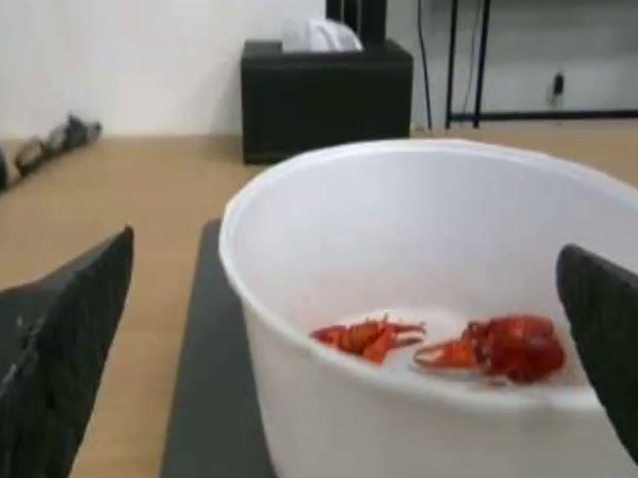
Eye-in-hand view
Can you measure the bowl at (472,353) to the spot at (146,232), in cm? 33.3
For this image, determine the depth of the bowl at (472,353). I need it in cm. 33.4
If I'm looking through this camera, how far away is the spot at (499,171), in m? 0.367
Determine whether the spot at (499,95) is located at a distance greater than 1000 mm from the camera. Yes.
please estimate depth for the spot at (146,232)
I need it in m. 0.534
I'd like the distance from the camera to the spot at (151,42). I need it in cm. 74.5
